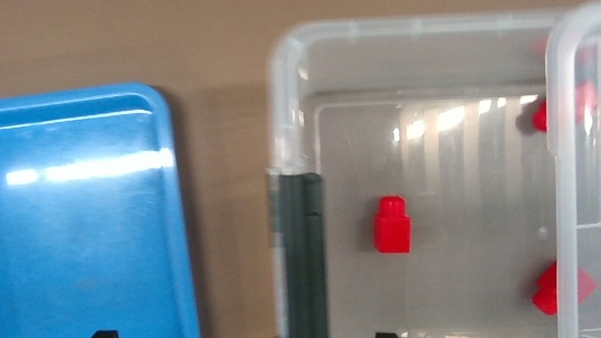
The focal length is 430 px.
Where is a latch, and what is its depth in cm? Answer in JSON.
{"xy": [305, 291], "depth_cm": 30.4}
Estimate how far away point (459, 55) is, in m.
0.34
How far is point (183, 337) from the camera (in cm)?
48.6
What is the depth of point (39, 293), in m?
0.48
